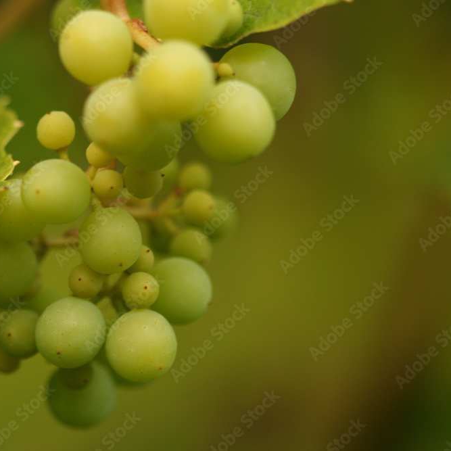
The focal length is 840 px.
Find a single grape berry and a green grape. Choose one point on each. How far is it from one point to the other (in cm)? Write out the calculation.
Single grape berry: pixel (264, 74), depth ≈ 14.5 cm
Green grape: pixel (235, 123), depth ≈ 13.5 cm
Difference across the image ≈ 1.2 cm
Depth difference = 14.5 − 13.5 = 1.0 cm
Straight-line distance = √(difference across the image² + depth difference²) = √(1.2² + 1.0²) = 1.6 cm
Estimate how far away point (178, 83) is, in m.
0.124
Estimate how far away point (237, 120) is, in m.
0.135
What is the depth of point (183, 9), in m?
0.134
